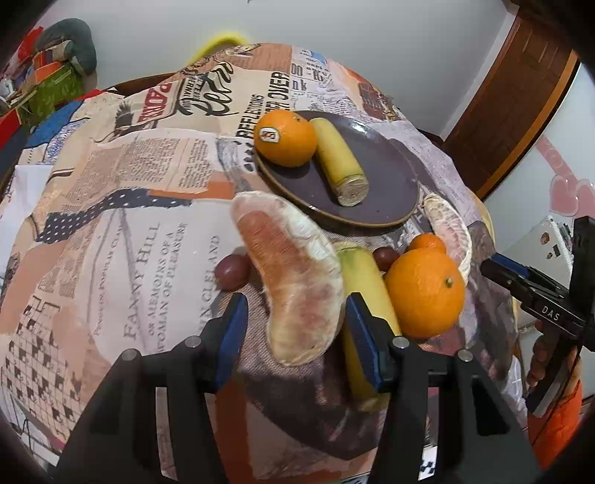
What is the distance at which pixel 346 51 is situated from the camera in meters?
1.122

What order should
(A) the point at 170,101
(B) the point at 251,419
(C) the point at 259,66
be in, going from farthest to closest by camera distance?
(C) the point at 259,66 → (A) the point at 170,101 → (B) the point at 251,419

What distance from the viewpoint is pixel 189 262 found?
0.455 feet

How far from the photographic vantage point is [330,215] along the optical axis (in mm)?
185

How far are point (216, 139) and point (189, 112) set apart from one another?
0.091 meters

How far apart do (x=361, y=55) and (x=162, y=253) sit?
1724 mm

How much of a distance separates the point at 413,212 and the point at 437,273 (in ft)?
0.338

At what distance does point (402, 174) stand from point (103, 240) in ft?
1.035

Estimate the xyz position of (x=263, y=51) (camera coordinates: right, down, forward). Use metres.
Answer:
(-0.089, -0.483, 0.433)

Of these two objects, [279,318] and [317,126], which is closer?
[279,318]

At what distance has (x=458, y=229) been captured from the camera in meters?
0.208

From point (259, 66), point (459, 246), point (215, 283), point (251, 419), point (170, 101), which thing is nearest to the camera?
point (251, 419)

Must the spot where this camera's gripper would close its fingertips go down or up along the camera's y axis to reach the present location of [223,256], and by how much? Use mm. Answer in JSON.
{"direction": "up", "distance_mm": 24}

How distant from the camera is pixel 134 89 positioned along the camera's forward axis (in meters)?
0.549

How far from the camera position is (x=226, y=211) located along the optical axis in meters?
0.172

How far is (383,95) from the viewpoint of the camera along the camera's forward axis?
0.542 metres

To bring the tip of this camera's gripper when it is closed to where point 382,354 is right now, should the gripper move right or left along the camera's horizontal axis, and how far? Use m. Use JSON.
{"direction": "right", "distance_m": 0.030}

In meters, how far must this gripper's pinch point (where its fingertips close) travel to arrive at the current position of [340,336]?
0.039

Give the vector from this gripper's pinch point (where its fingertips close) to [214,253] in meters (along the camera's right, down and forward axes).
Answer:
(-0.057, -0.026, 0.018)

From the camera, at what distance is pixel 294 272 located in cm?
11.3

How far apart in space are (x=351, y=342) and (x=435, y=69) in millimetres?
2150

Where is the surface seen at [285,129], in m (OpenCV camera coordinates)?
(-0.011, -0.096, 0.182)

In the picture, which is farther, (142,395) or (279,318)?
(279,318)

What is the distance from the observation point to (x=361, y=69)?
4.140 feet

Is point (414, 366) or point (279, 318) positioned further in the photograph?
point (279, 318)

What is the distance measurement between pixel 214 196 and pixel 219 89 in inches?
12.59

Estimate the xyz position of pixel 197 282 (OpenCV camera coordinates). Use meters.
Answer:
(-0.064, 0.026, 0.134)
